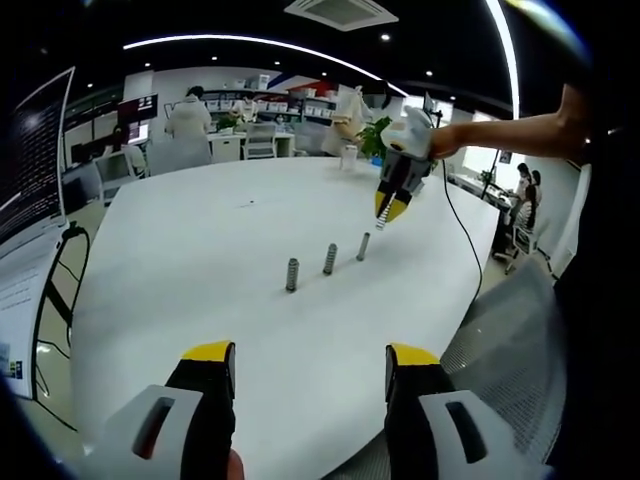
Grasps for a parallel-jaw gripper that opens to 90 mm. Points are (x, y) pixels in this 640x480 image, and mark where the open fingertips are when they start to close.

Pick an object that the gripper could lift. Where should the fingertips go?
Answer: [[319, 259], [340, 262]]

